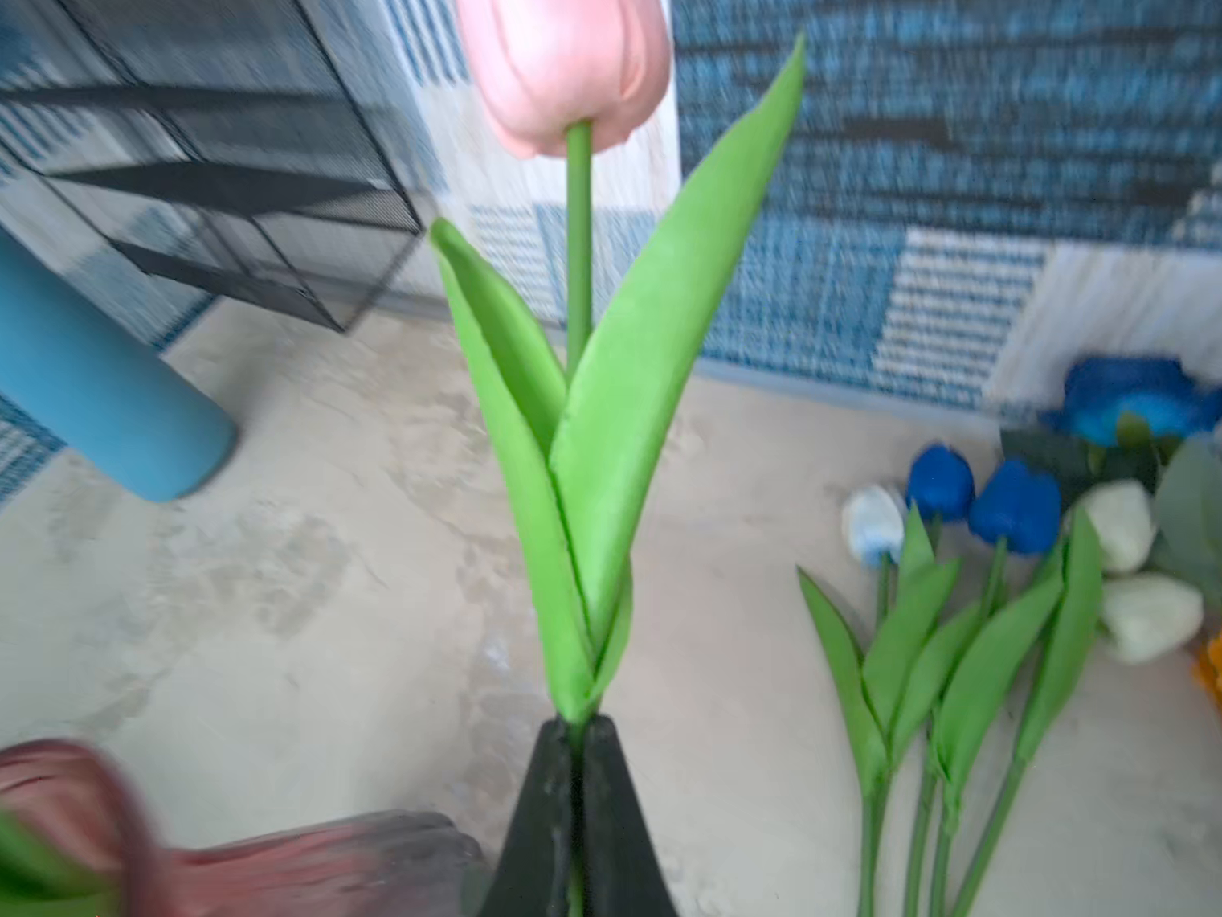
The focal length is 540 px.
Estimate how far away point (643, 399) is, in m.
0.081
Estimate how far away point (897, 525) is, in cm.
29.4
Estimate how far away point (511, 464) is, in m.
0.088
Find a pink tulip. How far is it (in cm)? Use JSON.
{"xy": [564, 55], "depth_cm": 8.2}
